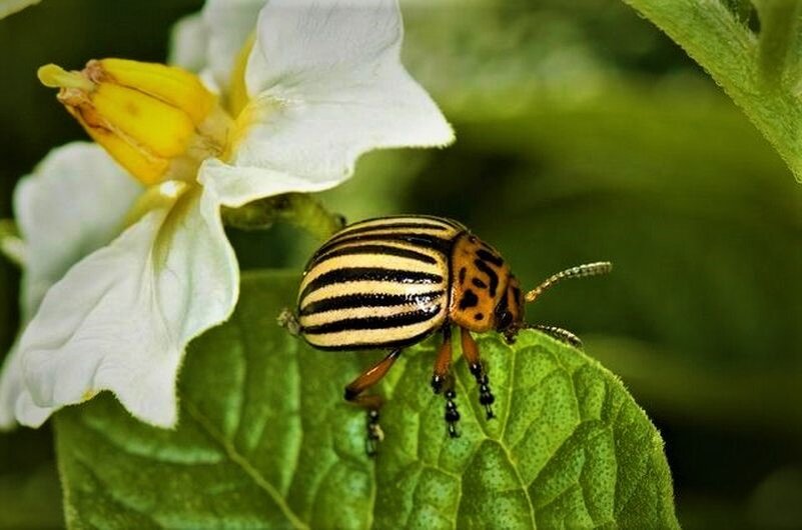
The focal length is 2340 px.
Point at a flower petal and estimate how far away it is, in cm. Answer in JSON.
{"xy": [131, 314], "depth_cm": 10.3}
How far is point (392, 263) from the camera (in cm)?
9.9
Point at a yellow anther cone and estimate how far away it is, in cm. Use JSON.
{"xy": [136, 111], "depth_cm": 10.6}
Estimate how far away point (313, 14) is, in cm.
10.1
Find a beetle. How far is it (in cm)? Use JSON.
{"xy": [415, 302], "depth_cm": 10.0}
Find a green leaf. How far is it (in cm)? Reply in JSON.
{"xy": [321, 457], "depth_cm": 10.6}
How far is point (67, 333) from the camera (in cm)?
10.5
